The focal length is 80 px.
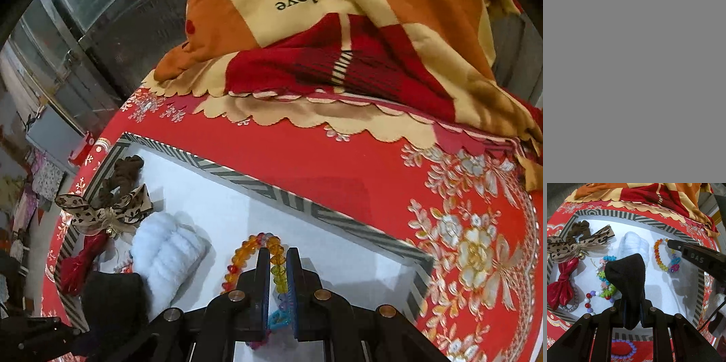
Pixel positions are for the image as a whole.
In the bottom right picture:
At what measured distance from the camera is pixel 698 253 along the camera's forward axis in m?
0.068

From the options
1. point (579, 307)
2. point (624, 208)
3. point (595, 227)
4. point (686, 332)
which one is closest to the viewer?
point (686, 332)

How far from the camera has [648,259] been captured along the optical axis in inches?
5.64

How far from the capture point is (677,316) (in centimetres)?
6.6

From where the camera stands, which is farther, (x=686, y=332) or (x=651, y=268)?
(x=651, y=268)

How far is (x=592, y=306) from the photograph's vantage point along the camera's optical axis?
0.418 feet

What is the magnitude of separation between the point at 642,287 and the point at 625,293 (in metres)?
0.023

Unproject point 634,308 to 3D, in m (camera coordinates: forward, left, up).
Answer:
(0.094, 0.002, -0.042)

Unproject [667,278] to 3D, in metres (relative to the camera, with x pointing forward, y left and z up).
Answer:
(0.169, -0.065, -0.013)

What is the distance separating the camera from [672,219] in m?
0.226

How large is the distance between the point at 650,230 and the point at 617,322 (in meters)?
0.197

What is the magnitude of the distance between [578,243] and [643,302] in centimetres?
15.0

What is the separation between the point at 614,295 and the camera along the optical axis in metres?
0.140

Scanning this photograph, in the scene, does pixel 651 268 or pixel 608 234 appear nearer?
pixel 608 234

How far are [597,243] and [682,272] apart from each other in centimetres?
19.2

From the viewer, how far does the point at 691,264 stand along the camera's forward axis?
19.4cm

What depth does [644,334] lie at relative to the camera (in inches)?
4.80
